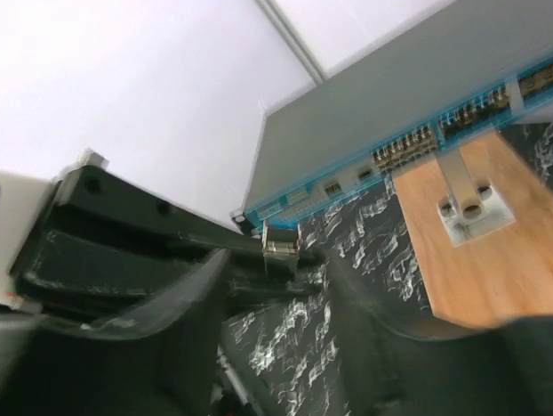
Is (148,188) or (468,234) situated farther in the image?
(148,188)

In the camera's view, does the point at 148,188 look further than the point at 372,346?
Yes

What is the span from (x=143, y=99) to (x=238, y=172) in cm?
28.8

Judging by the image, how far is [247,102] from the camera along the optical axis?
2.999 ft

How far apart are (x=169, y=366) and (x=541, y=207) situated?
616 mm

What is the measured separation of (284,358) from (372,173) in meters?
0.471

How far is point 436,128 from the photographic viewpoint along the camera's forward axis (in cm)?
31.3

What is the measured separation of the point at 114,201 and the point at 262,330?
2.214 ft

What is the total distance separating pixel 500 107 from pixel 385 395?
0.312 meters

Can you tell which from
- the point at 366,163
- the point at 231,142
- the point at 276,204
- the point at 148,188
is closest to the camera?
the point at 366,163

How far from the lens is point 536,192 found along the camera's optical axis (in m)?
0.539

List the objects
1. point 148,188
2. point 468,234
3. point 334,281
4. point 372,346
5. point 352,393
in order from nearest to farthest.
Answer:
point 372,346
point 352,393
point 334,281
point 468,234
point 148,188

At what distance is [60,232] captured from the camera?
0.497 ft

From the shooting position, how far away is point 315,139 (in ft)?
1.391

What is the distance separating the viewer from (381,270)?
661 mm

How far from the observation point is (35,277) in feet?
0.461

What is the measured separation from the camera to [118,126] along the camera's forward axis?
80.4 cm

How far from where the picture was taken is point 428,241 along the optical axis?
61.3 cm

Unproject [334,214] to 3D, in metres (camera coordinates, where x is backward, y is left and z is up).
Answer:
(-0.894, -0.150, -0.016)

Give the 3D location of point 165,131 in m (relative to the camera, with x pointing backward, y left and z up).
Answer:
(-0.844, 0.267, 0.185)

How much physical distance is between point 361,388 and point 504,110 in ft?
1.013

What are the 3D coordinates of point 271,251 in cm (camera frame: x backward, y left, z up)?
(-14.5, 0.2, -1.8)

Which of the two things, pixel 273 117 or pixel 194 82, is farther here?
pixel 194 82
